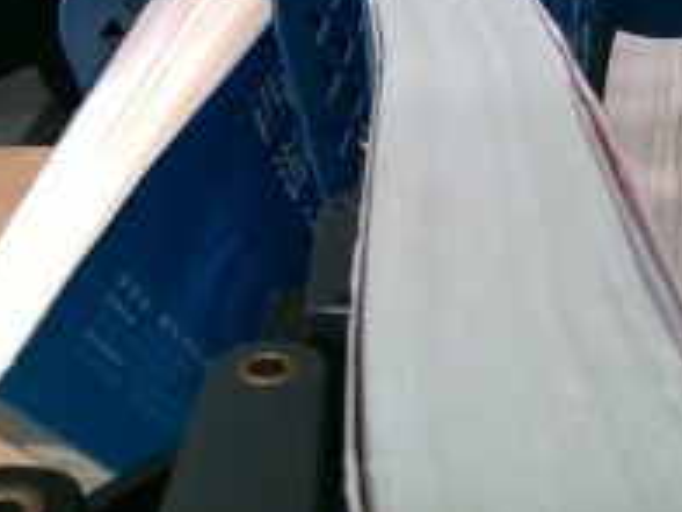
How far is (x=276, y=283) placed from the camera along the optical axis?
30.3 cm

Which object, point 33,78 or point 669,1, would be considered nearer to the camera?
point 669,1

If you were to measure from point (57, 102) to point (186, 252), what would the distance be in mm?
1645

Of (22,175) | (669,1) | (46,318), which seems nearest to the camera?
(46,318)

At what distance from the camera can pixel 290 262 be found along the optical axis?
0.310 metres

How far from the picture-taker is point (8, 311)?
0.691 feet

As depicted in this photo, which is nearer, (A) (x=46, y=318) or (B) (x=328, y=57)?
(A) (x=46, y=318)

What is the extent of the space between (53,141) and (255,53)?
5.203ft

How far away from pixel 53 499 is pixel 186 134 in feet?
0.607

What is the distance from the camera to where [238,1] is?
0.269 m

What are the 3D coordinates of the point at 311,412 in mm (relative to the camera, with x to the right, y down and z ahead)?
(-3, 14, 69)

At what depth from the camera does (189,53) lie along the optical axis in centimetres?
25.9

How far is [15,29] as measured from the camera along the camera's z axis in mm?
1652

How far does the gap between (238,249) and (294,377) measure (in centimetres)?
20.8

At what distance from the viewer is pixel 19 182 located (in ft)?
2.253

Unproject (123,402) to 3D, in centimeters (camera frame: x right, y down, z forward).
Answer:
(-6.5, 4.4, 23.6)

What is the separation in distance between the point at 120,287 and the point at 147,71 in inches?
3.14

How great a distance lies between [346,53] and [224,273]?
0.089 m

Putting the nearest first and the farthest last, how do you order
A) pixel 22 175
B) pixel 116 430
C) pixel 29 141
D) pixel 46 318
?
pixel 46 318 → pixel 116 430 → pixel 22 175 → pixel 29 141

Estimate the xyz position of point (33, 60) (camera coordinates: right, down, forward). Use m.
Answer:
(-0.691, -0.441, 1.707)

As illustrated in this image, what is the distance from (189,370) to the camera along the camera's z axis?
26.1 cm

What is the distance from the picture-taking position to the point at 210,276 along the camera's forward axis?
0.266 metres
